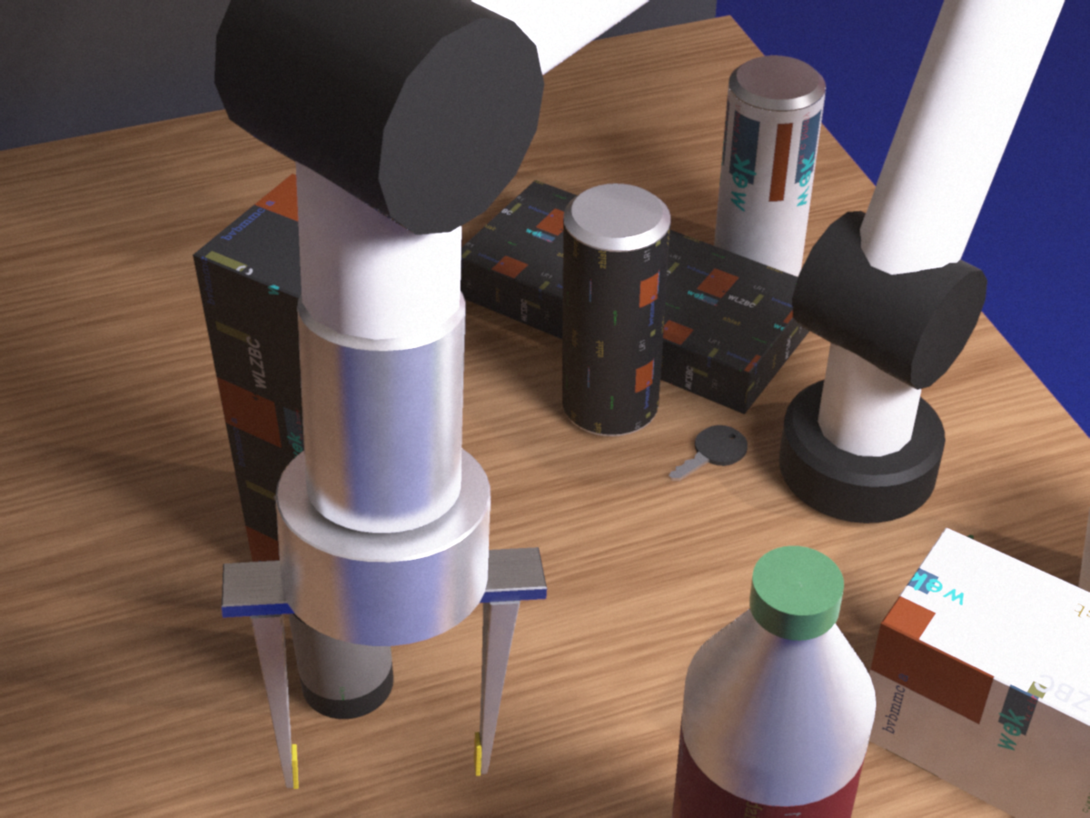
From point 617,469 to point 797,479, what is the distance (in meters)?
0.095

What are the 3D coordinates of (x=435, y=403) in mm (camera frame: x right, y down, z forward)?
(-34, -2, 490)

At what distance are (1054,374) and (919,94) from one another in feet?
4.738

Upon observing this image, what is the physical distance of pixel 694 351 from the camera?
869 mm

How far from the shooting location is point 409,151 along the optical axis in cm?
41.9

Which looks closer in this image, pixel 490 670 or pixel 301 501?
pixel 301 501

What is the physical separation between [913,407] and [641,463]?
0.146m

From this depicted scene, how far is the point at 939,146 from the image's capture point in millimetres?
708

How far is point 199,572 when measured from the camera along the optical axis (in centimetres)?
79.6

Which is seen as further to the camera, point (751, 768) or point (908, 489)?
point (908, 489)

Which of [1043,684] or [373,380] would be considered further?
[1043,684]

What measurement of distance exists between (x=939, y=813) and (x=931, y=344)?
0.211 m

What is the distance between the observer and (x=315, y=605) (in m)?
0.525

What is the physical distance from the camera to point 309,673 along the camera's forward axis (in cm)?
71.6

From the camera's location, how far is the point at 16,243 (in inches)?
38.99

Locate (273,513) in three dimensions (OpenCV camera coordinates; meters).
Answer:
(-0.127, 0.049, 0.752)

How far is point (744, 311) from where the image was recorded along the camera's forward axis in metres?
0.893
